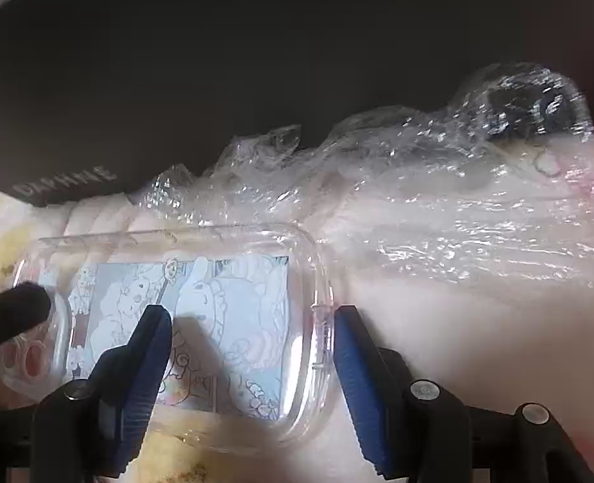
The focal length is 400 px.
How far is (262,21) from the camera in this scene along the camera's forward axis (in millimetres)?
82

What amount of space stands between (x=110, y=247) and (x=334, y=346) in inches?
3.70

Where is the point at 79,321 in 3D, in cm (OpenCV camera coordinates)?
(-8.5, 3.3, 13.8)

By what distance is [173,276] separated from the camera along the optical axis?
13.3 centimetres

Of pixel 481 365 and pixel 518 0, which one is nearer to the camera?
pixel 518 0

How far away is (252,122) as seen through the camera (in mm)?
125

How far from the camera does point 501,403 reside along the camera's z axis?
0.328 feet

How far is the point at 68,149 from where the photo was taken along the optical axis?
0.130 m

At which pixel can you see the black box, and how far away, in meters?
(286, 29), 0.085 meters

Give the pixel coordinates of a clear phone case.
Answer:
(190, 337)

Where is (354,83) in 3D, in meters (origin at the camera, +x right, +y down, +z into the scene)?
(0.017, -0.045, 0.107)

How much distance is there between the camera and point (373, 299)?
122mm

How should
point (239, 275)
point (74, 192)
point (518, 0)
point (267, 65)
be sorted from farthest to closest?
point (74, 192) → point (239, 275) → point (267, 65) → point (518, 0)

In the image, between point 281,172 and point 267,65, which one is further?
point 281,172

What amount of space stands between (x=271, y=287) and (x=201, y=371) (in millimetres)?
37

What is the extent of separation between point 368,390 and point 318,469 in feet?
0.158

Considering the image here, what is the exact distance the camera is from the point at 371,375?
0.272 feet

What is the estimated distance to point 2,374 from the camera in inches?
5.89

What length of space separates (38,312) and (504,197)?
16.7cm
